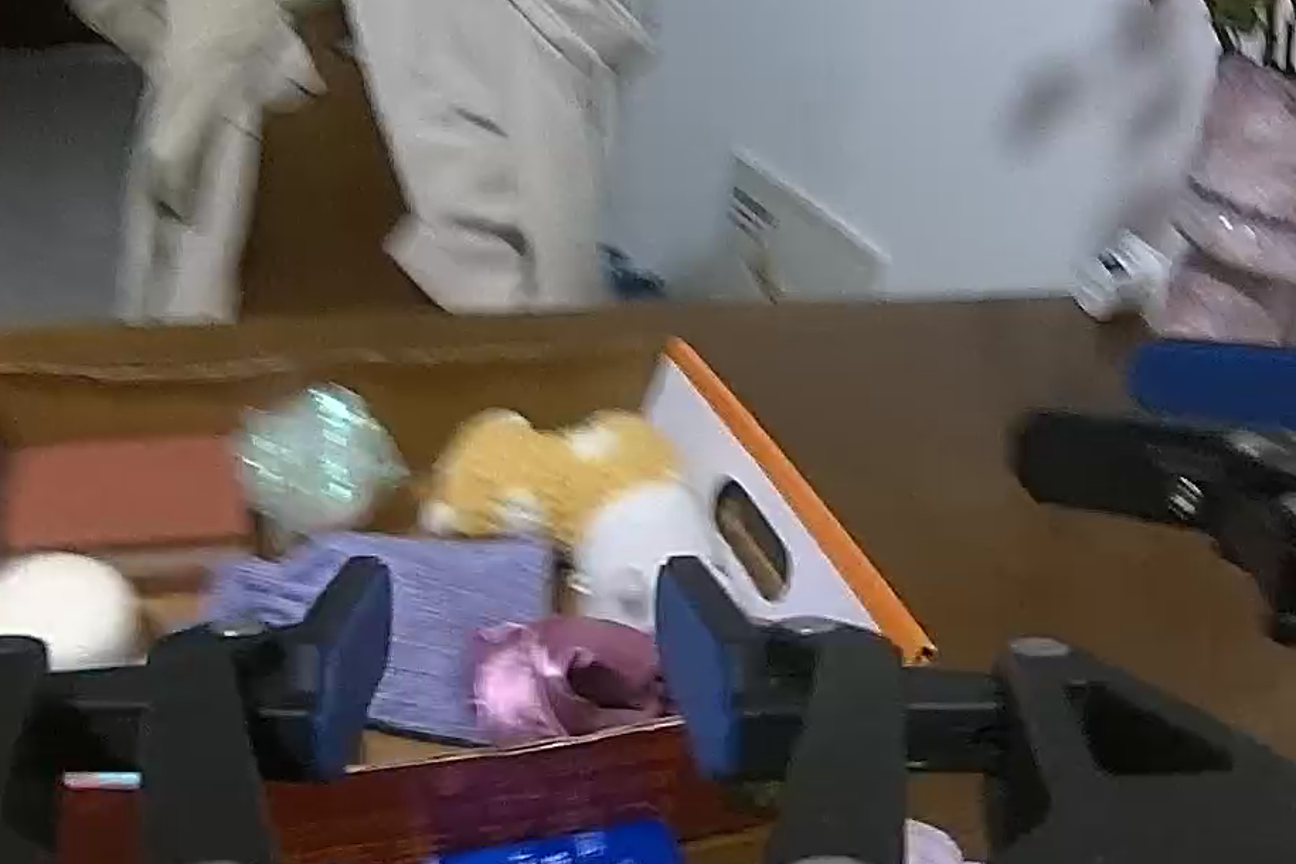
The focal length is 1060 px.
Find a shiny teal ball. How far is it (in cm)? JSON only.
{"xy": [319, 451], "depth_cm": 41.6}
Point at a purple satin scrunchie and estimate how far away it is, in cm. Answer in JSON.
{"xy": [564, 673], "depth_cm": 30.3}
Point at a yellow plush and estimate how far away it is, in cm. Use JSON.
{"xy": [544, 459], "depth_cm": 43.0}
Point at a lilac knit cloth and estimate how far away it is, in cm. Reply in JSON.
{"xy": [452, 601], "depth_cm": 37.0}
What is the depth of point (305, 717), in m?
0.10
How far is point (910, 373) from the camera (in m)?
0.64
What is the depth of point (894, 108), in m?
1.23
